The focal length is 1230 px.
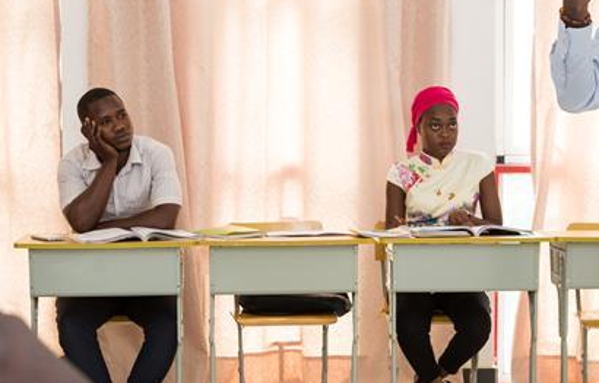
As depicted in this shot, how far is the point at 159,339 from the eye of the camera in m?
4.40

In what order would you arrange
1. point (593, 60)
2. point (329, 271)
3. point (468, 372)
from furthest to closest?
point (468, 372) → point (329, 271) → point (593, 60)

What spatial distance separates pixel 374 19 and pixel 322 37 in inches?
9.2

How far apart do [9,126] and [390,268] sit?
5.90 ft

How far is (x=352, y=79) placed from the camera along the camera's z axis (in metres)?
5.16

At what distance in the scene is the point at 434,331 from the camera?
16.9 ft

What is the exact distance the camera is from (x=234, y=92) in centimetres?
515

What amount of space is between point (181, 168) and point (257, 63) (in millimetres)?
548

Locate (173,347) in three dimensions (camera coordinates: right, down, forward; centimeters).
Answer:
(-45, 56, 441)

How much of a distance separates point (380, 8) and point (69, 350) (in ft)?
6.31

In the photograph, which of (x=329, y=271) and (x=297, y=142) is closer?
(x=329, y=271)

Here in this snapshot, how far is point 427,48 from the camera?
5.14 meters

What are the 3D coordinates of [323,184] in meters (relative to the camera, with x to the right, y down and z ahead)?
(0.10, -0.03, 5.17)

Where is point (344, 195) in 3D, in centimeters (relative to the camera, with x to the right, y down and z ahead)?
(19, 2, 517)

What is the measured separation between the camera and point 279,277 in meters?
4.21

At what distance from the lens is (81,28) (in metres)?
5.14

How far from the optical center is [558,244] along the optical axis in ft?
14.3

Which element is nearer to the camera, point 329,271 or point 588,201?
point 329,271

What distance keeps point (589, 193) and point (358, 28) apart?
3.95ft

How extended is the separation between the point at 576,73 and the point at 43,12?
117 inches

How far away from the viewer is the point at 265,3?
5159 mm

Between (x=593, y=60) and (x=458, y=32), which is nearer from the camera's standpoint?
(x=593, y=60)

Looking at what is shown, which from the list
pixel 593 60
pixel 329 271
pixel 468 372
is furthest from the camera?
pixel 468 372
